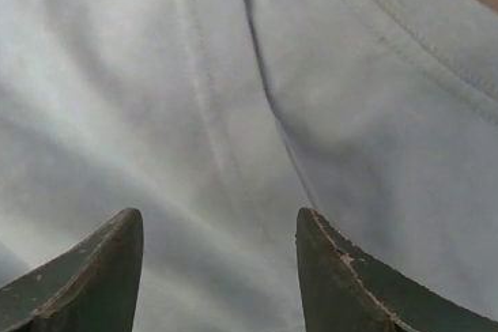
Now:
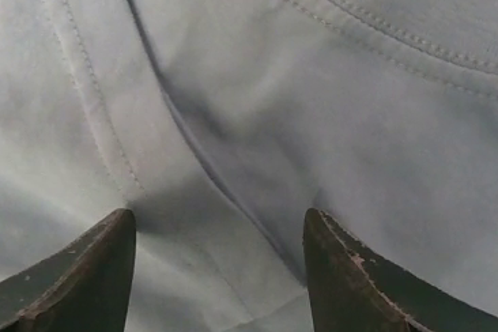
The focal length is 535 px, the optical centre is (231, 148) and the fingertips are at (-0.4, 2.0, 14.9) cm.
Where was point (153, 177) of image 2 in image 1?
[257, 185]
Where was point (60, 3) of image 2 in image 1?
[194, 26]
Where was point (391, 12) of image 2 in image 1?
[482, 70]
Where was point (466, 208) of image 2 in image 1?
out of view
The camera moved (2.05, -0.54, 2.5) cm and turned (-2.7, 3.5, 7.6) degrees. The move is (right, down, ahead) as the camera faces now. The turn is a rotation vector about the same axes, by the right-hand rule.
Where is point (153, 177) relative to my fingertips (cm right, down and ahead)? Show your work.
Match in image 1: (257, 185)
Lens distortion: small
Corrected for the turn = (257, 185) rotated by (2.7, -3.5, -7.6) degrees = (227, 158)
Disparity in x = 227 - 153 = 74 px
Pixels from centre = 227 - 231 = -4 px
Depth = (focal length * move right - pixels from centre * move ahead) / disparity = (535 * 2.05 - (-4) * 2.5) / 74 = (1096.75 - (-10)) / 74 = 1106.75 / 74 = 15.0 cm
Right of the camera = (x - centre x) * depth / focal length = (153 - 231) * 15.0 / 535 = -2.2 cm
Down from the camera = (y - centre y) * depth / focal length = (177 - 148) * 15.0 / 535 = 0.8 cm
Offset = (right, down, depth) - fingertips = (-2.2, 0.8, 15.0) - (-0.4, 2.0, 14.9) = (-1.8, -1.2, 0.1) cm
Between the fingers? maybe
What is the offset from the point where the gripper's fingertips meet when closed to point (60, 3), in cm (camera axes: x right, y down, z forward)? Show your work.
Match in image 1: (194, 26)
Lens distortion: small
Corrected for the turn = (194, 26) rotated by (2.7, -3.5, -7.6) degrees = (143, 7)
Disparity in x = 143 - 60 = 83 px
Pixels from centre = 143 - 231 = -88 px
Depth = (focal length * move right - pixels from centre * move ahead) / disparity = (535 * 2.05 - (-88) * 2.5) / 83 = (1096.75 - (-220)) / 83 = 1316.75 / 83 = 15.9 cm
Right of the camera = (x - centre x) * depth / focal length = (60 - 231) * 15.9 / 535 = -5.1 cm
Down from the camera = (y - centre y) * depth / focal length = (3 - 148) * 15.9 / 535 = -4.3 cm
Offset = (right, down, depth) - fingertips = (-5.1, -4.3, 15.9) - (-0.4, 2.0, 14.9) = (-4.7, -6.3, 1.0) cm
Between the fingers? no
